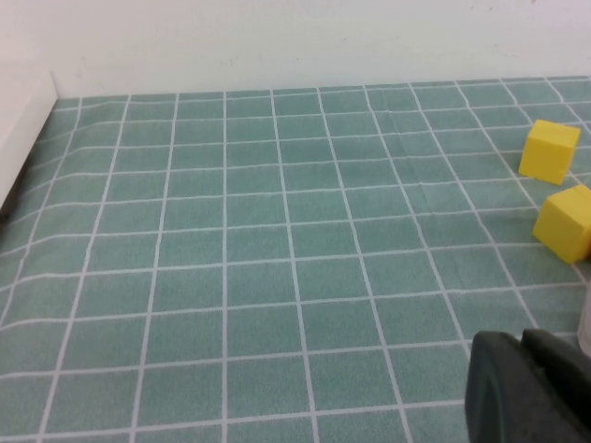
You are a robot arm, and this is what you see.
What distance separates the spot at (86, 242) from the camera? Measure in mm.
Roughly 430 mm
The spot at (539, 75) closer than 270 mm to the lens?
Nope
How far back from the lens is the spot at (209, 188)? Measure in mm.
Roughly 484 mm
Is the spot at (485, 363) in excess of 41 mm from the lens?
Yep
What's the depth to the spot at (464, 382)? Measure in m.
Roughly 0.332 m
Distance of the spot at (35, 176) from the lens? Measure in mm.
Roughly 505 mm
